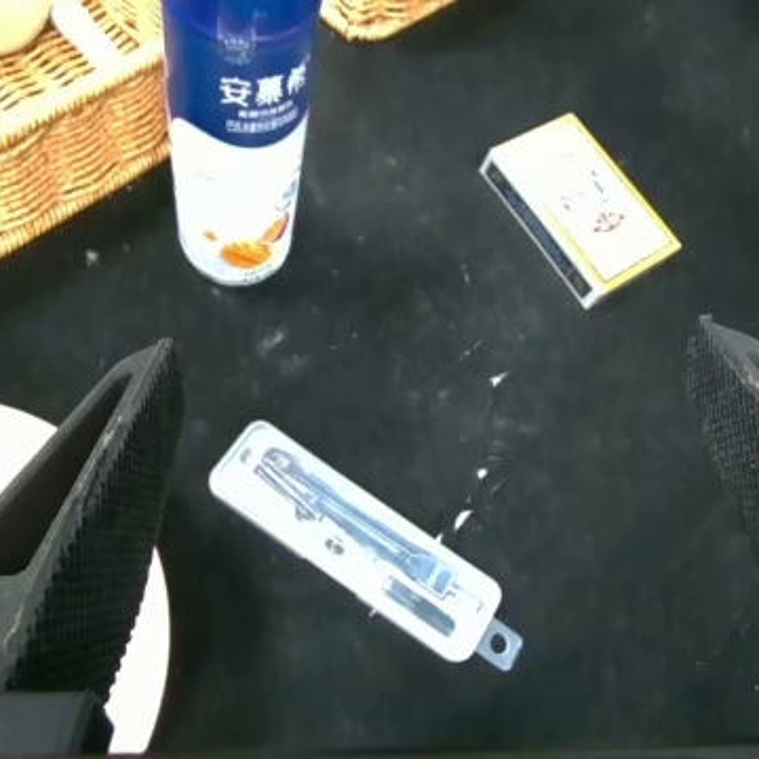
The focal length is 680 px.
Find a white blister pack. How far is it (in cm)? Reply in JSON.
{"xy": [273, 481], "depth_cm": 27.6}
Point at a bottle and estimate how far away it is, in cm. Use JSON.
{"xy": [239, 41], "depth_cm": 18.9}
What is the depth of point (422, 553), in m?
0.28
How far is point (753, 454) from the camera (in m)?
0.10
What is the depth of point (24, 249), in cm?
30.2
